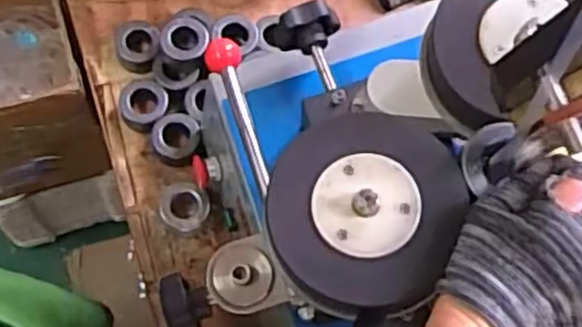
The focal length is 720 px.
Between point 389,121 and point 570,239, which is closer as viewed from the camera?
point 570,239

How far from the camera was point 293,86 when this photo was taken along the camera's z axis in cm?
76.3

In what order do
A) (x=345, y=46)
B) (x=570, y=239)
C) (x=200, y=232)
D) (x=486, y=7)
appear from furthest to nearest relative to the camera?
(x=200, y=232) → (x=345, y=46) → (x=486, y=7) → (x=570, y=239)

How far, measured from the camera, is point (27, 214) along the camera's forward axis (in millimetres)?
1293

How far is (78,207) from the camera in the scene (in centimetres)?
133.9

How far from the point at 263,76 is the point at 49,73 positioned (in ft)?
1.786

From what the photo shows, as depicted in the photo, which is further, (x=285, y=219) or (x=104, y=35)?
(x=104, y=35)

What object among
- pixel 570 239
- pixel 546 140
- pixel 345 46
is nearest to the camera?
pixel 570 239

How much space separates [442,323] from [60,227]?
1.127m

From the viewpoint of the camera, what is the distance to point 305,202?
49.2cm

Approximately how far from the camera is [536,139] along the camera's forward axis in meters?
0.475

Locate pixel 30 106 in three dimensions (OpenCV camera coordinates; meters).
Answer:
(-0.341, -0.075, 0.927)

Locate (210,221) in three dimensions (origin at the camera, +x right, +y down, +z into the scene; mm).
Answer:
(-100, 72, 894)

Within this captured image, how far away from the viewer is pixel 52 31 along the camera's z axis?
1234mm

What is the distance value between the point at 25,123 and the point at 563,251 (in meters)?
0.753

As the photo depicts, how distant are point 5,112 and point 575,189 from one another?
73.3 cm

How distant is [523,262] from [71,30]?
0.748 m

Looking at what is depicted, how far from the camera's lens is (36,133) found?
0.997 meters

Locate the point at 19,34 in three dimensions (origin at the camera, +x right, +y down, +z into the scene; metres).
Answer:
(-0.466, -0.223, 1.217)

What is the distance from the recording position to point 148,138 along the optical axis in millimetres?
913

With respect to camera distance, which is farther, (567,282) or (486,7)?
(486,7)

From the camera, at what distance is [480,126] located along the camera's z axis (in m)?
0.515

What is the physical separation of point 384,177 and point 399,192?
0.014 metres
